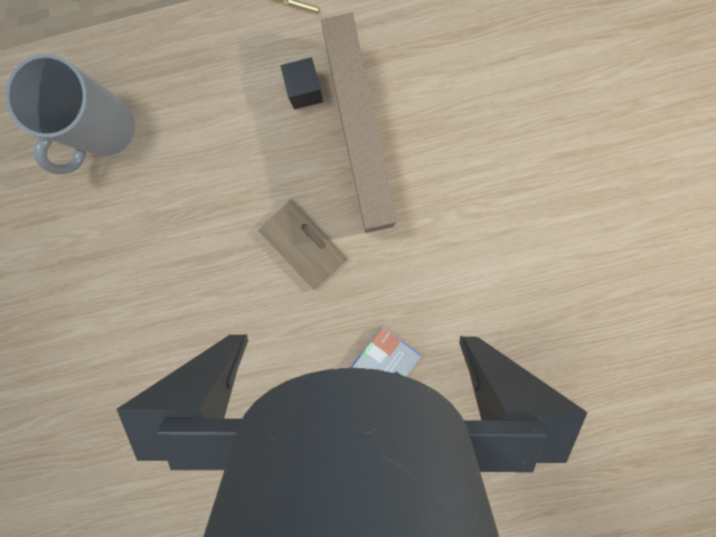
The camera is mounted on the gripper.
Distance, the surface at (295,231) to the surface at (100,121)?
8.2 inches.
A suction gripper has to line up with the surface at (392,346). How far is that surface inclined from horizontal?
1°.
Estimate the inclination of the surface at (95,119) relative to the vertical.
1°.
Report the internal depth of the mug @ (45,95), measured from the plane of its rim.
3.0 inches.
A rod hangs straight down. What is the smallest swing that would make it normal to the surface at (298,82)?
0°.
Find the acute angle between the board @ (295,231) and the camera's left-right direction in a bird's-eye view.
47°.
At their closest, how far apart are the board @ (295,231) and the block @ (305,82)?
3.8 inches.
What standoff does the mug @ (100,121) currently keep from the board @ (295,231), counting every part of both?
6.7 inches.
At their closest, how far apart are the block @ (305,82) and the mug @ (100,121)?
6.7 inches.
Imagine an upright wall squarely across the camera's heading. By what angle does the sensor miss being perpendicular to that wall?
2°.
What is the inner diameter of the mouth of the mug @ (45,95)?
2.6 inches.
